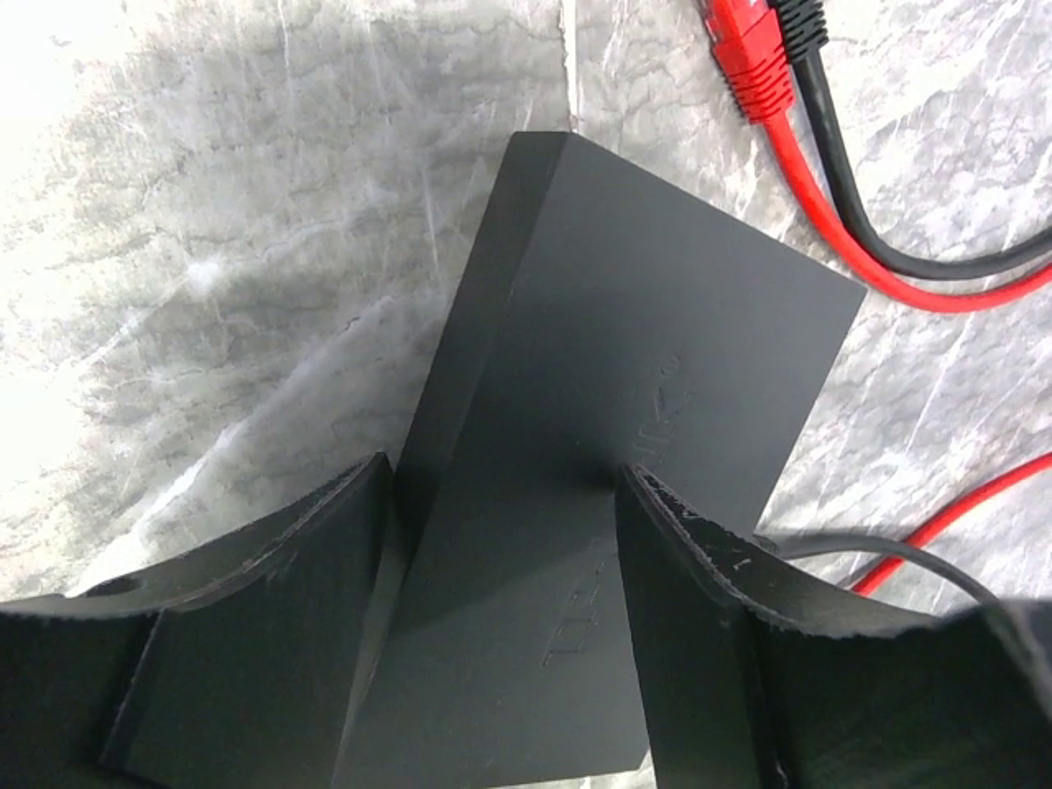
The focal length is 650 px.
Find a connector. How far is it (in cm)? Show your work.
Location: (743, 25)
Opposite edges: (720, 65), (783, 47)
Size in the image = sqrt((783 - 720)**2 + (65 - 47)**2) = 66 px
Actual size ~ 1.5 cm
Depth = focal length * actual size / size in the image = 650 * 1.5 / 66 = 14.8 cm
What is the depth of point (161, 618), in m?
0.061
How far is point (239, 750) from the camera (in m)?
0.078
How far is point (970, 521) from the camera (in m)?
0.290
